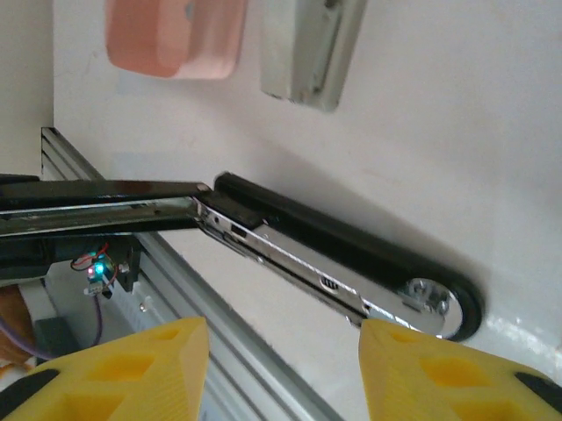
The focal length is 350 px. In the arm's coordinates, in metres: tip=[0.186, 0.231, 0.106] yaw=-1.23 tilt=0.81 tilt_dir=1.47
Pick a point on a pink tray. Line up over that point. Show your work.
Pink tray: at (161, 39)
Where the gripper would land: (404, 270)
Gap right in the picture ≈ -0.232 m
Gap up in the picture ≈ 0.149 m
Picture right, in the arm's axes = (cos(yaw), sin(yaw)) = (cos(-1.23), sin(-1.23)) = (0.334, -0.942)
Picture up, in the arm's axes = (-sin(yaw), cos(yaw)) = (0.942, 0.334)
Move = gap right × picture right + gap up × picture up = -0.232 × (0.334, -0.942) + 0.149 × (0.942, 0.334) = (0.063, 0.268) m
New position = tip + move = (0.186, 0.231) + (0.063, 0.268) = (0.249, 0.499) m
Distance to move = √(0.063² + 0.268²) = 0.275 m
Lined up before moving (within 0.02 m)? 0.275 ≥ 0.02, so no
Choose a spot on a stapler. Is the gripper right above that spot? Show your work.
Stapler: at (365, 276)
Where the gripper would land: (404, 270)
Gap right in the picture ≈ -0.013 m
Gap up in the picture ≈ -0.004 m
Picture right, in the arm's axes = (cos(yaw), sin(yaw)) = (cos(-1.23), sin(-1.23)) = (0.334, -0.942)
Picture up, in the arm's axes = (-sin(yaw), cos(yaw)) = (0.942, 0.334)
Move = gap right × picture right + gap up × picture up = -0.013 × (0.334, -0.942) + (-0.004) × (0.942, 0.334) = (-0.008, 0.011) m
New position = tip + move = (0.186, 0.231) + (-0.008, 0.011) = (0.178, 0.242) m
Distance to move = √((-0.008)² + 0.011²) = 0.014 m
Lined up (within 0.02 m)? 0.014 < 0.02, so yes
